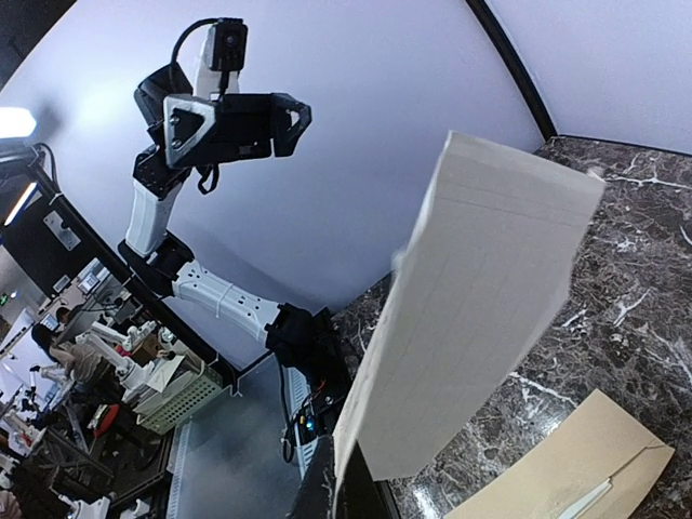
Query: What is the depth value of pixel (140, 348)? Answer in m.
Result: 1.261 meters
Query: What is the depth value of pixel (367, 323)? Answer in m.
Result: 0.719 meters
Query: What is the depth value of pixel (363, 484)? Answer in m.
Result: 0.068 meters
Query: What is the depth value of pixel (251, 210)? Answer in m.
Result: 0.751 meters
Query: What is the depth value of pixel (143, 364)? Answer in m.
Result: 1.300 meters
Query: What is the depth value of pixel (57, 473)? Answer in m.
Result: 1.700 meters
